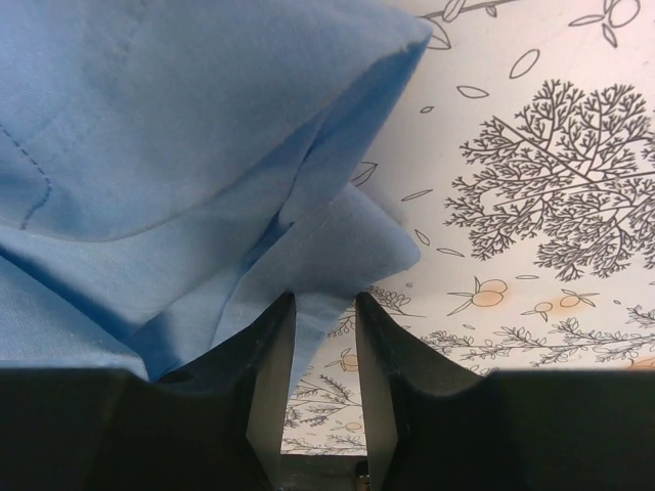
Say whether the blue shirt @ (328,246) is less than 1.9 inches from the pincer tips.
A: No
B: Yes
B
